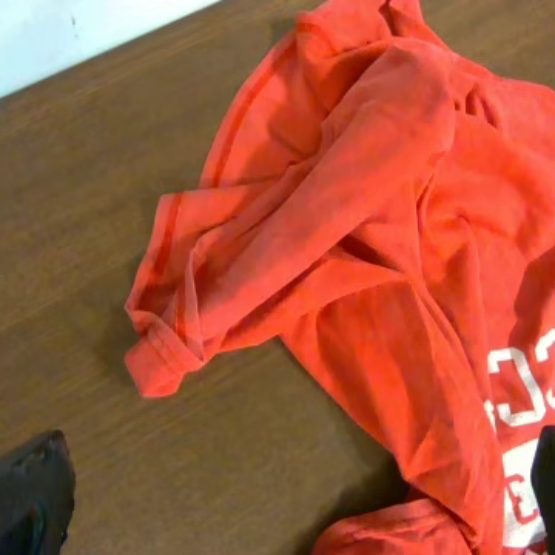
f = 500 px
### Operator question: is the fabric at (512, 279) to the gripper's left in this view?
no

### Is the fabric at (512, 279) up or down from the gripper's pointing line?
down

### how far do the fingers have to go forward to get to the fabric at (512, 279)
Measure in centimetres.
23.6cm

